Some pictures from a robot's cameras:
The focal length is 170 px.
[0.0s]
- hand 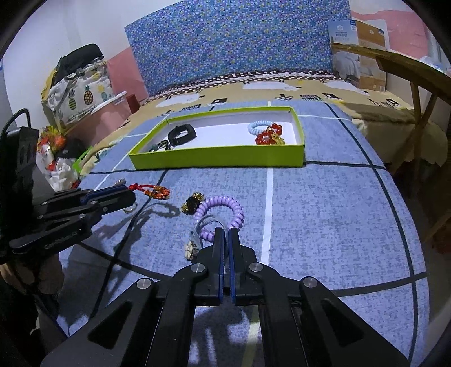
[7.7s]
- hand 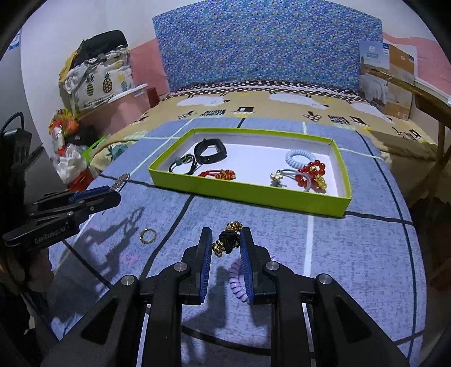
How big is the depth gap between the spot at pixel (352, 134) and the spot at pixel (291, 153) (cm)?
~5.2 cm.
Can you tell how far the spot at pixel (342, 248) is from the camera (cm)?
~14.7 cm.
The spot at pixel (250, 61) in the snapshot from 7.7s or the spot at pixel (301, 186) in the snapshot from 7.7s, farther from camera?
The spot at pixel (250, 61) in the snapshot from 7.7s.
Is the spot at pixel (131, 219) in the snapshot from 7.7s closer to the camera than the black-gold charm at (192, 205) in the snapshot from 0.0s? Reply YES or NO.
NO.
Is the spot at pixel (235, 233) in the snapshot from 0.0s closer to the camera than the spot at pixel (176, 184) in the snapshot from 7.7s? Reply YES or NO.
YES.
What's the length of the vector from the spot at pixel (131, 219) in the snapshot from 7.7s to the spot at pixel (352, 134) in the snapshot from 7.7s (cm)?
~49.4 cm.
